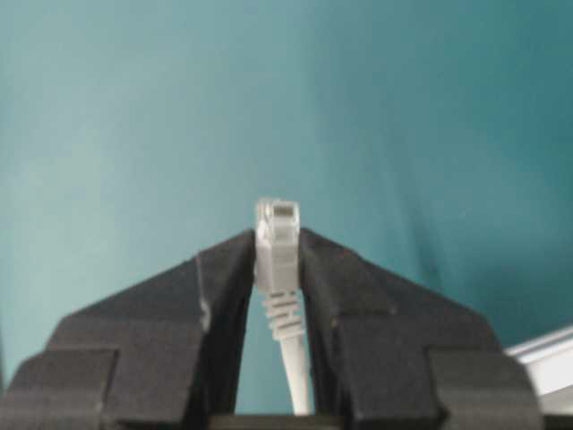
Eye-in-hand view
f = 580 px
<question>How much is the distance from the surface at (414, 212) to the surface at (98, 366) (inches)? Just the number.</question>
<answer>6.2</answer>
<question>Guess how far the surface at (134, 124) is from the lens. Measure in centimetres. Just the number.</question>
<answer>23.6</answer>
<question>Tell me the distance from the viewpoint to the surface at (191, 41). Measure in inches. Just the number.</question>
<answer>9.2</answer>
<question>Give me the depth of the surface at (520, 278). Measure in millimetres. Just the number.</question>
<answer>202</answer>
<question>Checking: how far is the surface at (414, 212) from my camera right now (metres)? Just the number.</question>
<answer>0.210</answer>
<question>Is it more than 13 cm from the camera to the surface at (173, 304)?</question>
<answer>no</answer>
